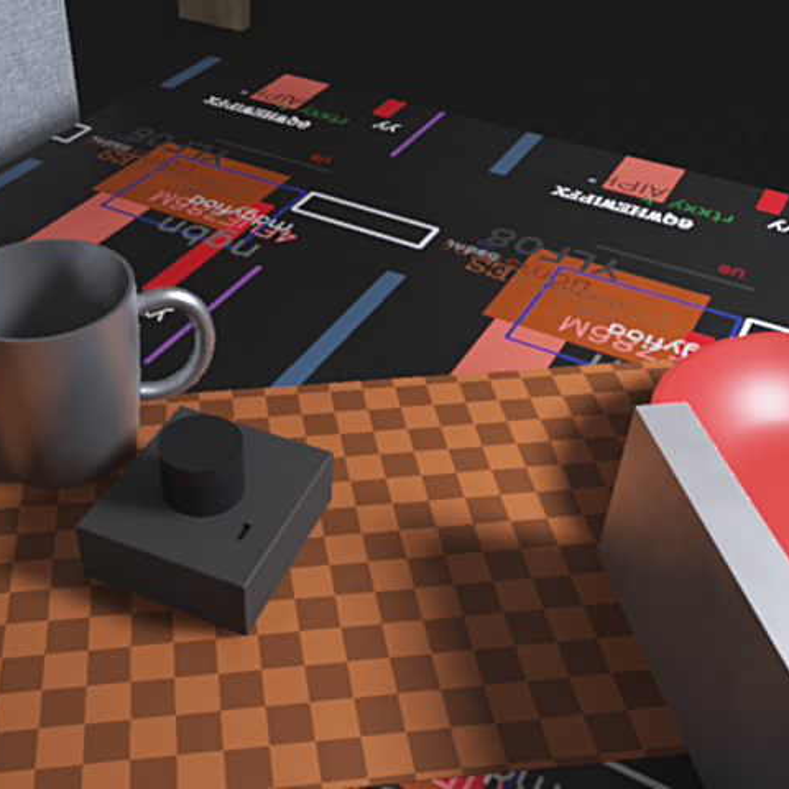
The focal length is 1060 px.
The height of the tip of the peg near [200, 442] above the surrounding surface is 1.1 inches.
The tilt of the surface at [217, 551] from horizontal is 0°.
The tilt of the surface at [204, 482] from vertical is 0°.
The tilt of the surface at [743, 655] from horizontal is 90°.
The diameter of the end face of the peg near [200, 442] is 1.4 inches.
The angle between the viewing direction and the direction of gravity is 51°.
